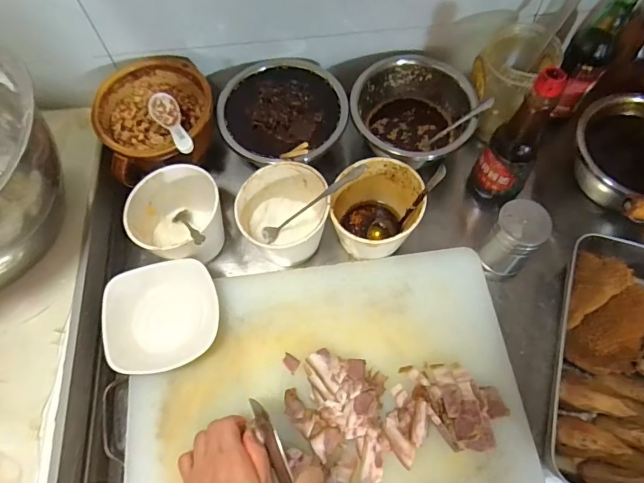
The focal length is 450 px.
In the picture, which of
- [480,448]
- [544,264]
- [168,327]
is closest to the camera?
[480,448]

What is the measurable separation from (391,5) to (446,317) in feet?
1.524

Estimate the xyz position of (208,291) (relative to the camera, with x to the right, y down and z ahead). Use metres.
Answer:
(-0.134, 0.060, 0.542)

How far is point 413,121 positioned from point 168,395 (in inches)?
19.56

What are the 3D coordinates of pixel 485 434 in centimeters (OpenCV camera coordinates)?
(17.9, 21.1, 48.5)

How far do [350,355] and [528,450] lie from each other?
0.219 m

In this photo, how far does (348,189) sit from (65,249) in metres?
0.353

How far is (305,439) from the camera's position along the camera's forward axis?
1.639 feet

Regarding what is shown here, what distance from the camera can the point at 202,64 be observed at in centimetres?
64.4

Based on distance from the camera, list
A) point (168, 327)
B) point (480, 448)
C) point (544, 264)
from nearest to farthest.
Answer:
point (480, 448) → point (168, 327) → point (544, 264)

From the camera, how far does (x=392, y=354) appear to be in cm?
53.9

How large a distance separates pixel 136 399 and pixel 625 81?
751mm

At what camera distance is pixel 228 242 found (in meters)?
0.626

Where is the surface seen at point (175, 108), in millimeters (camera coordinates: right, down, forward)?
(-205, -187, 649)

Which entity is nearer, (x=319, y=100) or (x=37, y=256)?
(x=37, y=256)

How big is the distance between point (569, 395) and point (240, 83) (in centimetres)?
57.3

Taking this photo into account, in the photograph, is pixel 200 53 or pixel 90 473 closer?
pixel 90 473

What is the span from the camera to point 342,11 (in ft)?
2.258

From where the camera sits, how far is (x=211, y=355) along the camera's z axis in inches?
21.27

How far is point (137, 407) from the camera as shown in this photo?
0.516m

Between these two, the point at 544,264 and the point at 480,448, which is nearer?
the point at 480,448

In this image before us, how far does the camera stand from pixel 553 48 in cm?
59.2

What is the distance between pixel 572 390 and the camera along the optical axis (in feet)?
1.609
